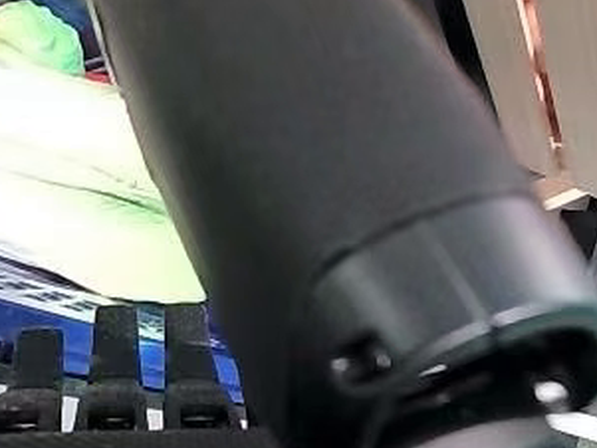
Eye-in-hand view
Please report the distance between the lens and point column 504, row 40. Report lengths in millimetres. 491 mm.
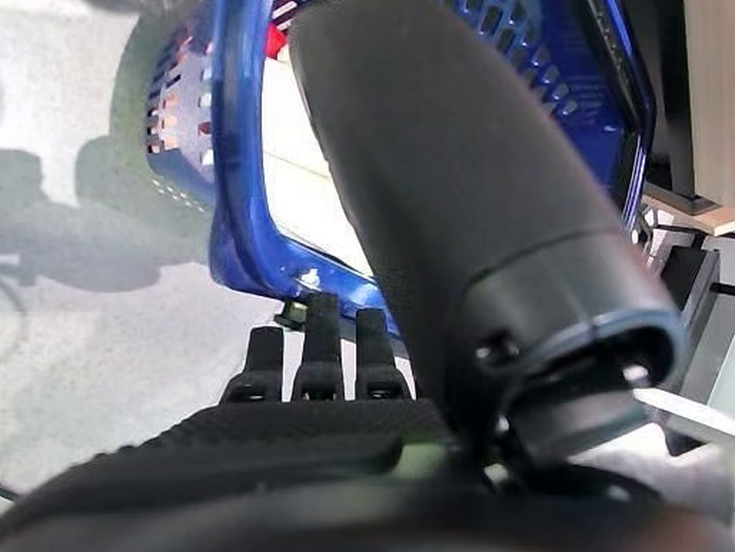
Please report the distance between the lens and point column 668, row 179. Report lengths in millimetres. 526 mm.
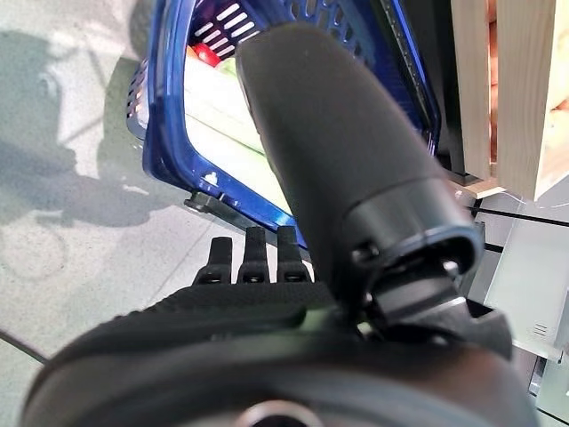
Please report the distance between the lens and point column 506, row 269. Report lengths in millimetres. 1445 mm.
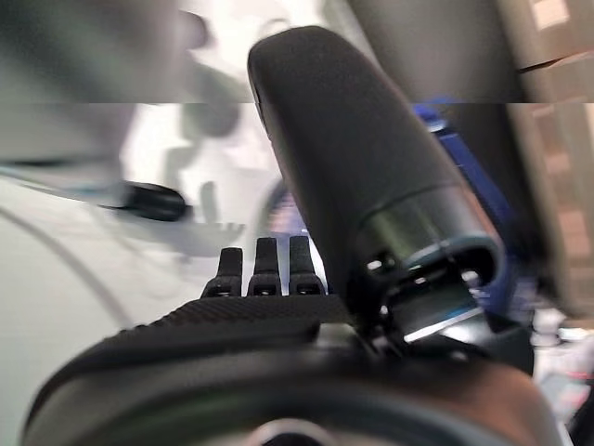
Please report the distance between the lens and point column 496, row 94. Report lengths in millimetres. 418 mm.
